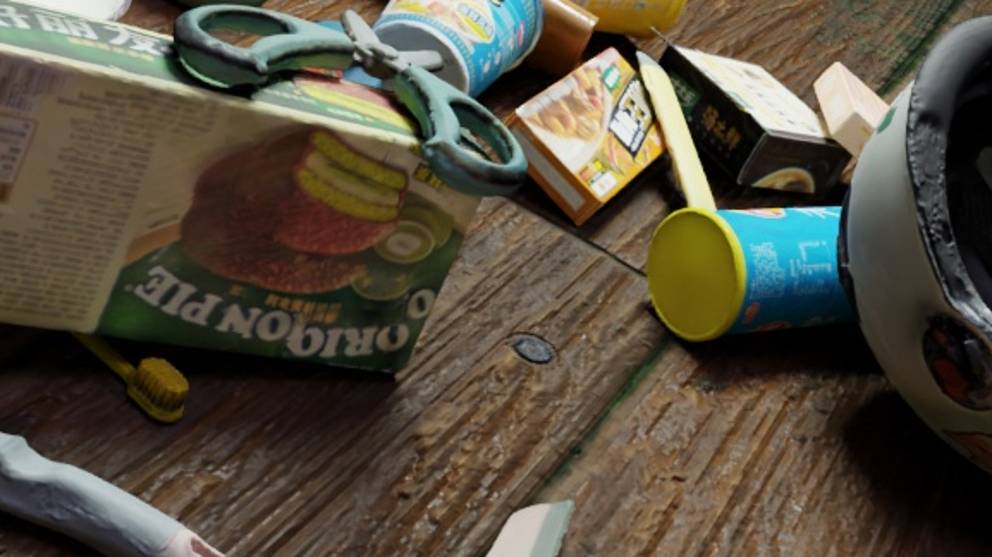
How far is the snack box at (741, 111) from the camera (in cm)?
107.4
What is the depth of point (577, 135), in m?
0.96
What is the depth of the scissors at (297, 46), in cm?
67.0
